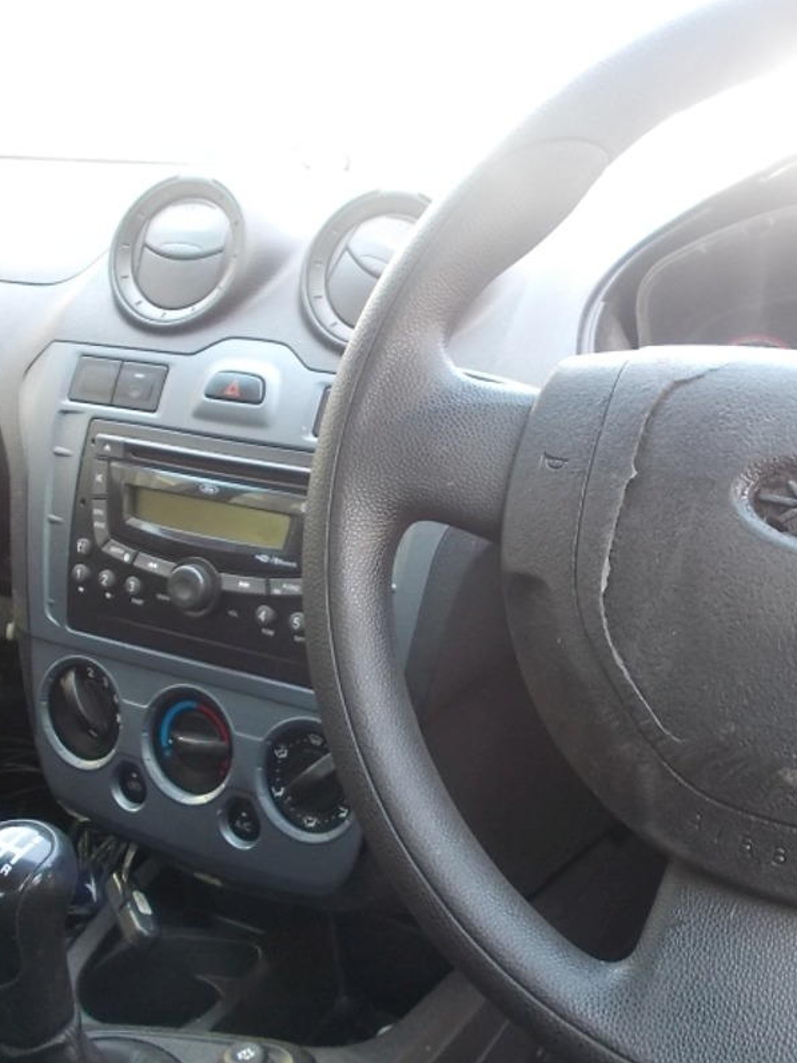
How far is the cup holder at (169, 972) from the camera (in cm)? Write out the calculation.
Edges: (84, 970), (256, 977)
Actual span ≈ 10.0 cm
Apparent span = √((256 - 84)² + (977 - 970)²) = 172 px
Focal length ≈ 1220 px
Distance = focal length · actual span / apparent span = 1220 · 10.0 / 172 = 70.9 cm
